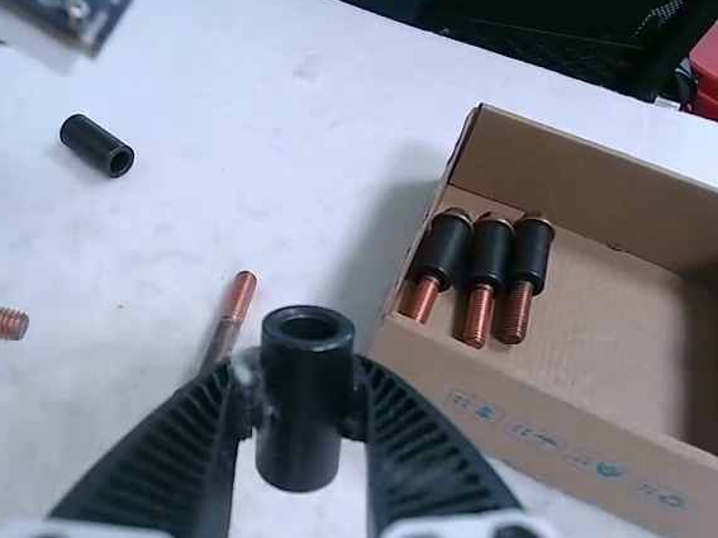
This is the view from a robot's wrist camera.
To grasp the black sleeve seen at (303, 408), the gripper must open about 2.0 cm.
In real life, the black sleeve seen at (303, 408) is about 4.1 cm long.
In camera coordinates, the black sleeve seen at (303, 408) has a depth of 11.9 cm.
